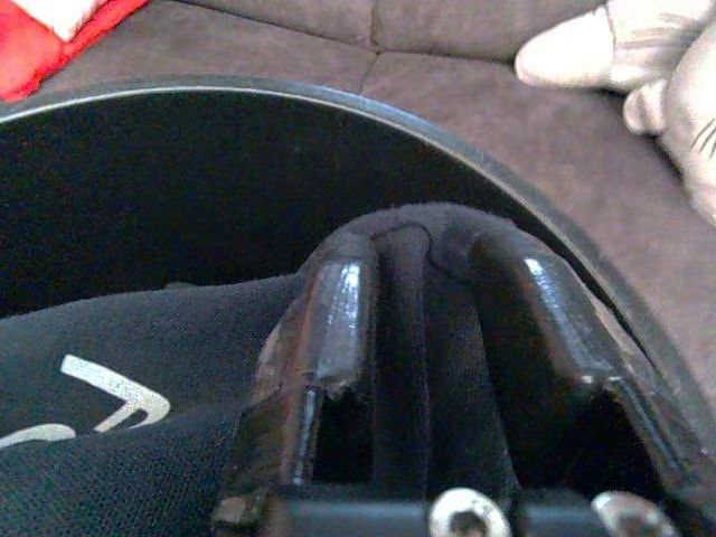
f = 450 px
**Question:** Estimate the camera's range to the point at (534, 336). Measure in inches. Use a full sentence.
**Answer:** From the viewpoint of this photo, the point at (534, 336) is 2.6 in away.

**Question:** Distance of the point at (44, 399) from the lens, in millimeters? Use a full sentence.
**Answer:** From the viewpoint of this photo, the point at (44, 399) is 128 mm away.

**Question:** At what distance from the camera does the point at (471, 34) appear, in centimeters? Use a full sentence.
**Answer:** In camera coordinates, the point at (471, 34) has a depth of 64.0 cm.

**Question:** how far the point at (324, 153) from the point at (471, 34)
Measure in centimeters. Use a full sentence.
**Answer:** The vector from the point at (324, 153) to the point at (471, 34) has a length of 55.5 cm.

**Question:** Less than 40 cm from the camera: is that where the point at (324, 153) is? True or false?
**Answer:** true

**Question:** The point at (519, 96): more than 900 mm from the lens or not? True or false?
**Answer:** false

